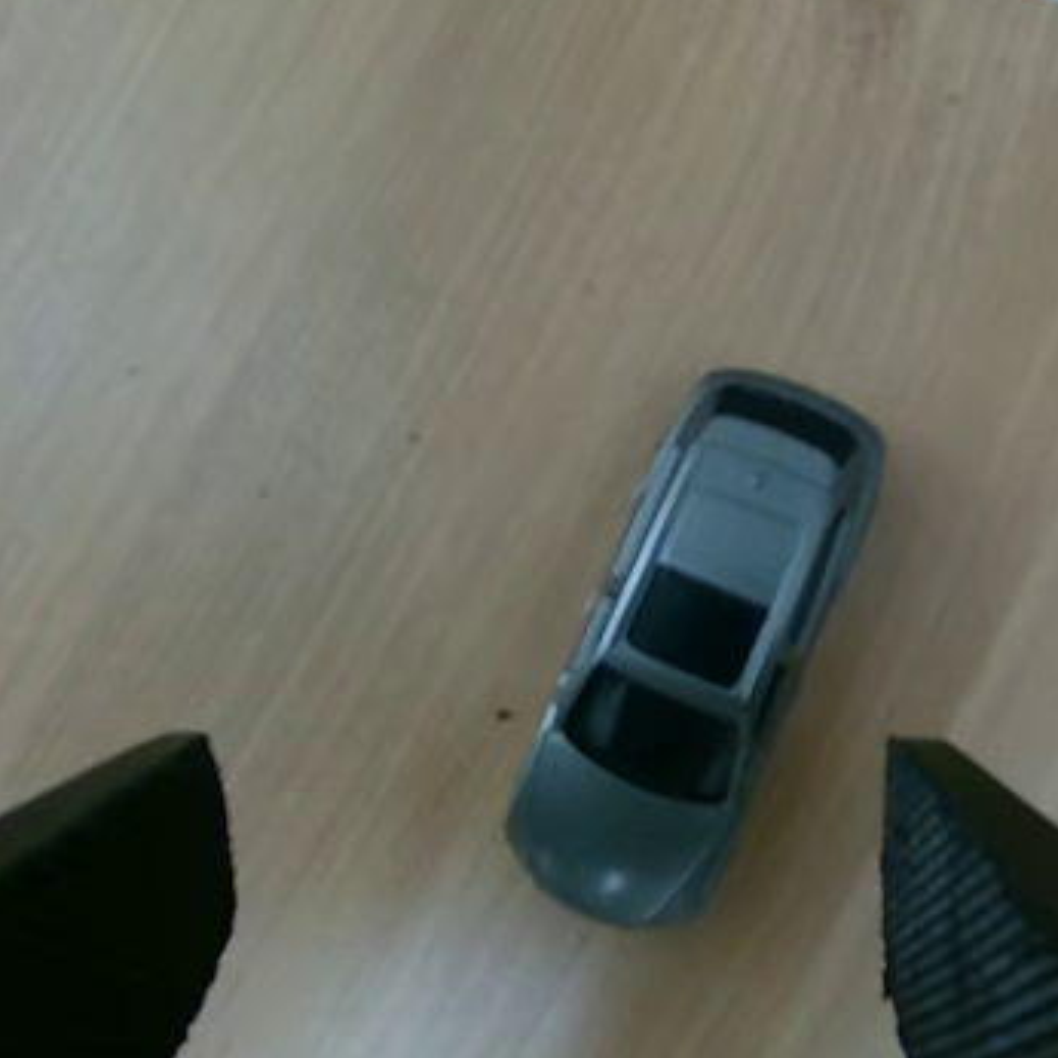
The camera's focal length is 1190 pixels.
Width across the car @ <695, 649>, please.
2.6 cm
Determine the length of the car @ <695, 649>.
[1] 6.7 cm
[2] 3.3 cm
[3] 4.7 cm
[1] 6.7 cm
How far does the camera sit from the car @ <695, 649>?
[1] 13.1 cm
[2] 9.3 cm
[3] 18.5 cm
[1] 13.1 cm
